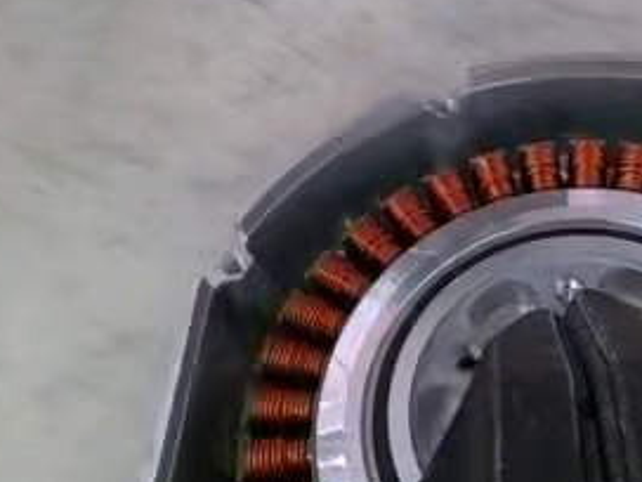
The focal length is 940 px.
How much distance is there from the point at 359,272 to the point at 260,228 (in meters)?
0.014

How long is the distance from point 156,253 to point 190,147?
2.2 cm

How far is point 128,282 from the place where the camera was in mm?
154

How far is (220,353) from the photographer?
0.120 m

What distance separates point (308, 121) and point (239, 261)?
5.0cm

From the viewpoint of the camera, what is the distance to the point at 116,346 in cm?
14.8

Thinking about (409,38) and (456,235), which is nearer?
(456,235)

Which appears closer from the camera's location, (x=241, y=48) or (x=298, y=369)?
(x=298, y=369)

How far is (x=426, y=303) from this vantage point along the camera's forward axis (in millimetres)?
114

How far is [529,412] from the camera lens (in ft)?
0.229

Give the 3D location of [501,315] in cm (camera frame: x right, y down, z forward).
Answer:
(2.2, 0.9, 11.1)

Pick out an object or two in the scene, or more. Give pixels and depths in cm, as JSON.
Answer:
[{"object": "motor housing", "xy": [433, 133], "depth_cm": 12.9}]

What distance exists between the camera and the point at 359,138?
12.8 centimetres

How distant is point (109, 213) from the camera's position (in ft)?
0.535

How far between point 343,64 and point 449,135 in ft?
0.160

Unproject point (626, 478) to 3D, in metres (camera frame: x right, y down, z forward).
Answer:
(0.021, 0.016, 0.061)

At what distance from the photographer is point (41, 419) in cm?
14.4

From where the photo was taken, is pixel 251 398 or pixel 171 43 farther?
pixel 171 43
